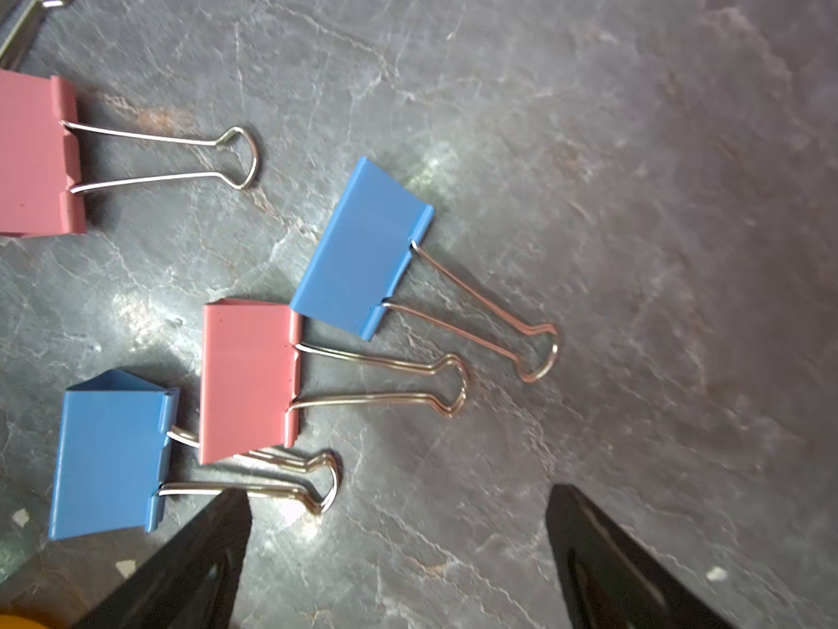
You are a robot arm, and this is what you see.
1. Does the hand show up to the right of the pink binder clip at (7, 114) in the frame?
yes
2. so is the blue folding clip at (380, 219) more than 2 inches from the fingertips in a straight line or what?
yes
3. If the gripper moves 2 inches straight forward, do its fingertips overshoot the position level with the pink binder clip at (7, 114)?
no
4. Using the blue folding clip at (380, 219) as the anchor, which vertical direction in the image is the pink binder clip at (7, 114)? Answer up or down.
up
